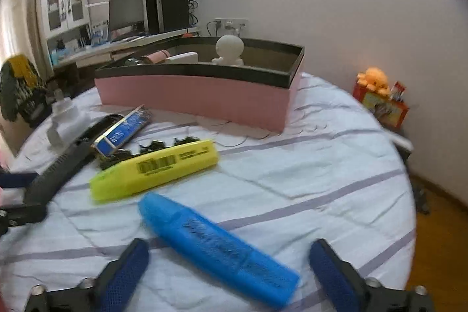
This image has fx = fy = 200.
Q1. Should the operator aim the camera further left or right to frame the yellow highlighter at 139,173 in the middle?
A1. left

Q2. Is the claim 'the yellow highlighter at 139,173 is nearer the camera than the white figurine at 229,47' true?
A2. yes

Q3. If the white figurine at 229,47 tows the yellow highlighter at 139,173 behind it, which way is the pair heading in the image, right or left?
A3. right

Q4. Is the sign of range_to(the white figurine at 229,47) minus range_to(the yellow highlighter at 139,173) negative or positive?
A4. positive

